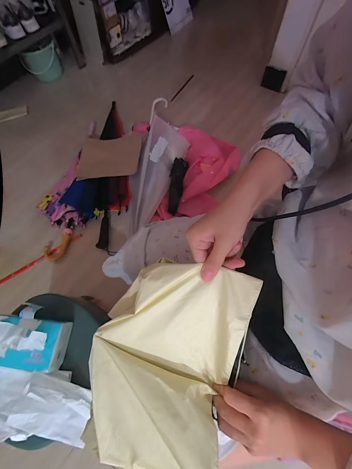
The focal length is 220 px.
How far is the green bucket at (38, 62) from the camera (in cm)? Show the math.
Endpoints: (24, 67), (58, 45)
Real size ~ 22.0 cm
Apparent size = sqrt((58 - 24)**2 + (67 - 45)**2) = 40 px
Depth = focal length * real size / apparent size = 220 * 22.0 / 40 = 121.0 cm
